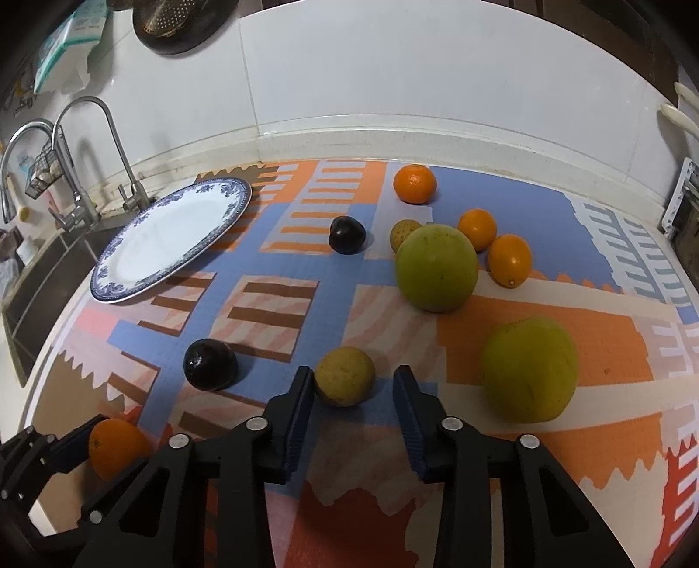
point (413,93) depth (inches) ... 10.0
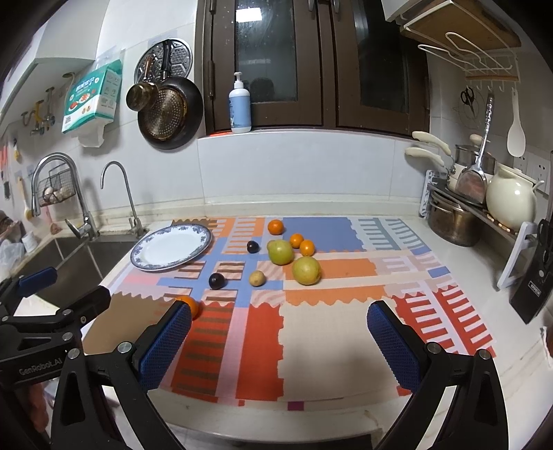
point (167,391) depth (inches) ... 7.3
